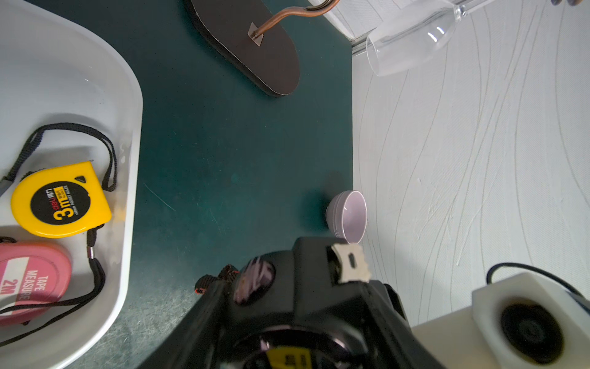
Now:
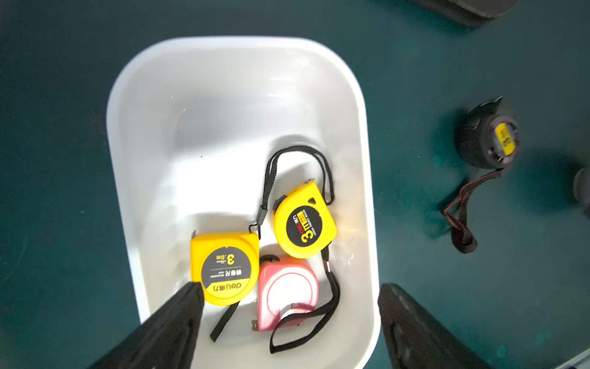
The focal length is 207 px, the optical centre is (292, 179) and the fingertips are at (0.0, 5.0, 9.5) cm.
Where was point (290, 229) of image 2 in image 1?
[38, 203]
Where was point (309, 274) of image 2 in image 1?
[60, 258]
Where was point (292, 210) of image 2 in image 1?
[47, 183]
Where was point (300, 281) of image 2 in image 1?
[41, 266]
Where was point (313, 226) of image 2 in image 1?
[76, 205]
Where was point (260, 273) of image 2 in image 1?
out of view
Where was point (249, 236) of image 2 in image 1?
out of view
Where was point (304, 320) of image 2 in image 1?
[38, 314]
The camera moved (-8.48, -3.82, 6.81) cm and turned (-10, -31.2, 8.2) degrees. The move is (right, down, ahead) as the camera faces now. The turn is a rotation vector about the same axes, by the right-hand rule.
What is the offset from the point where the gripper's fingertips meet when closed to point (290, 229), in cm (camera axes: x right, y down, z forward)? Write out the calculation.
Same point in image 1: (38, 203)
Lens distortion: small
With the camera's turn undone = (38, 203) rotated by (10, 31.2, -8.2) degrees = (221, 182)
Shift in x = 221 - 290 = -69 px
Pixels from centre = 221 - 292 = -71 px
Depth = (focal length * move right - pixels from centre * move ahead) / shift = (207 * (-8.48) - (-71) * 6.81) / (-69) = (-1755.36 - (-483.51)) / (-69) = -1271.85 / (-69) = 18.4 cm
Right of the camera: about -0.1 cm
Down from the camera: about 4.2 cm
Offset = (right, down, depth) - fingertips = (-0.1, 4.2, 18.4) - (0.0, 5.0, 9.5) = (-0.1, -0.8, 8.9) cm
If I closed now, would that point be between the fingertips? no
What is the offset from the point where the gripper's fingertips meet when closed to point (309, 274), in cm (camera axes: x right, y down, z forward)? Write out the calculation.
Same point in image 1: (60, 258)
Lens distortion: small
With the camera's turn undone = (60, 258) rotated by (10, 31.2, -8.2) degrees = (239, 217)
Shift in x = 239 - 309 = -70 px
Pixels from centre = 239 - 292 = -53 px
Depth = (focal length * move right - pixels from centre * move ahead) / shift = (207 * (-8.48) - (-53) * 6.81) / (-70) = (-1755.36 - (-360.93)) / (-70) = -1394.43 / (-70) = 19.9 cm
Right of the camera: about 1.7 cm
Down from the camera: about 8.6 cm
Offset = (right, down, depth) - fingertips = (1.7, 8.6, 19.9) - (0.0, 5.0, 9.5) = (1.7, 3.6, 10.4) cm
If I closed now, would that point be between the fingertips? no
